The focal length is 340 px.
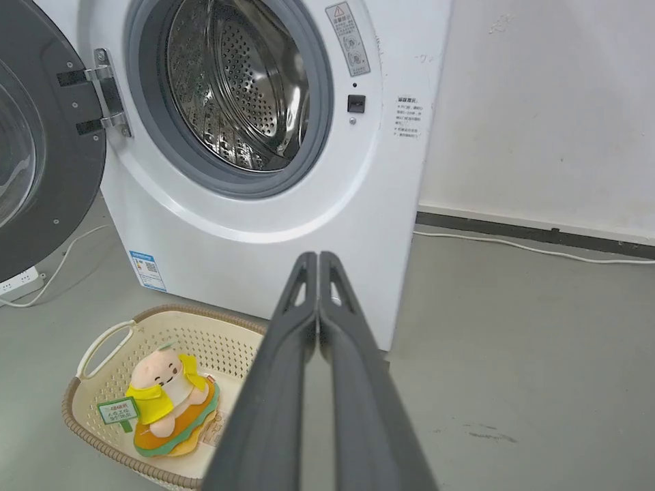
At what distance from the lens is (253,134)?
87.1cm

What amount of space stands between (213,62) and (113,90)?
222mm

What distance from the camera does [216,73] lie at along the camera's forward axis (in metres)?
0.684

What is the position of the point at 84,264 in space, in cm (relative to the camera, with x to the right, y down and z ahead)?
(-70.2, 5.6, 92.0)

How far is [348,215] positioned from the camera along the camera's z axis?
0.502 metres

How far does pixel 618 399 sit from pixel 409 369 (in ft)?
1.221

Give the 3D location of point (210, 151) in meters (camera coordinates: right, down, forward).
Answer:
(-0.221, -0.177, 0.617)

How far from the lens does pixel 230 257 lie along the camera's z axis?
0.632m

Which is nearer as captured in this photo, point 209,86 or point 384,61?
point 384,61

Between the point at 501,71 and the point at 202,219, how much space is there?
0.760m

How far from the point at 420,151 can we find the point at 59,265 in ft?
3.395

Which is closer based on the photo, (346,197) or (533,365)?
(346,197)

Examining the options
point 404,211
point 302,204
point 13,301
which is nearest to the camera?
point 404,211

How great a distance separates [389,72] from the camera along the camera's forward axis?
1.248 feet

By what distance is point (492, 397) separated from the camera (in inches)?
24.29

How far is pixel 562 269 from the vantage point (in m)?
0.904

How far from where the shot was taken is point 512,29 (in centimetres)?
74.3

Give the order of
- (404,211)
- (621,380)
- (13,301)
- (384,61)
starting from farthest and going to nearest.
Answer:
1. (13,301)
2. (621,380)
3. (404,211)
4. (384,61)

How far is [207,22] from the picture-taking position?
0.583 meters

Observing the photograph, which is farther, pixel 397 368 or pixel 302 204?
pixel 397 368

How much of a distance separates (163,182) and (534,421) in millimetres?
779

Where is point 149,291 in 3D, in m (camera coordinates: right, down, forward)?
(-0.455, 0.117, 0.828)

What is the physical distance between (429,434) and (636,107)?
0.841 metres
